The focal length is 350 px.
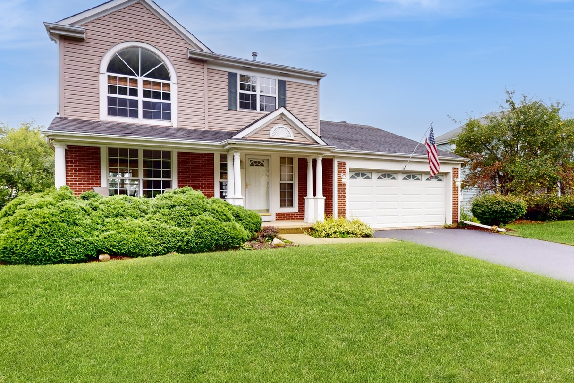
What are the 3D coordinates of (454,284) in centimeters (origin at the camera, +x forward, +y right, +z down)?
(605, 273, 151)

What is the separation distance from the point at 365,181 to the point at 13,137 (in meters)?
25.1

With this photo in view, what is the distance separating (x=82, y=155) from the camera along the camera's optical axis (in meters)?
10.2

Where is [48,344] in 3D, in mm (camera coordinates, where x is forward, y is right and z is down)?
(3856, -2622, 1663)

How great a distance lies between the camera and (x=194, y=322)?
14.7ft

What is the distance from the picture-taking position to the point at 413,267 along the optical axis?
6963mm

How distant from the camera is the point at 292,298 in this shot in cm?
534

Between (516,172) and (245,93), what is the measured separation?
1334cm

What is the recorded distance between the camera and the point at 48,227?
23.1 ft

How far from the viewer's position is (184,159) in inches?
454

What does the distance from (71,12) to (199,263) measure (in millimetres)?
9583

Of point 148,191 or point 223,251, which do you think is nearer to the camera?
point 223,251

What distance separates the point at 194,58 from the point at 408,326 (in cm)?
1079

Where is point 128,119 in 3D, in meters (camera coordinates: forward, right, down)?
(11.18, -5.20, -2.36)

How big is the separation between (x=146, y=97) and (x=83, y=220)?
5402 mm

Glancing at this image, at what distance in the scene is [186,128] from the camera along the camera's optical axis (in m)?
11.8

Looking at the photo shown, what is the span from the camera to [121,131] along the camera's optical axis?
33.0 feet

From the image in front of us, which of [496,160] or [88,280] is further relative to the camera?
[496,160]

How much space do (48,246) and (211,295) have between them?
4.02 meters

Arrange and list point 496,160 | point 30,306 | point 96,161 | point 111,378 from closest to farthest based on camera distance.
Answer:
point 111,378 → point 30,306 → point 96,161 → point 496,160

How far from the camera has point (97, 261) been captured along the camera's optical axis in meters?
7.35

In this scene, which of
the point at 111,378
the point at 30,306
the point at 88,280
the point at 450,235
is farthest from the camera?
the point at 450,235

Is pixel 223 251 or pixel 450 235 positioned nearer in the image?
pixel 223 251
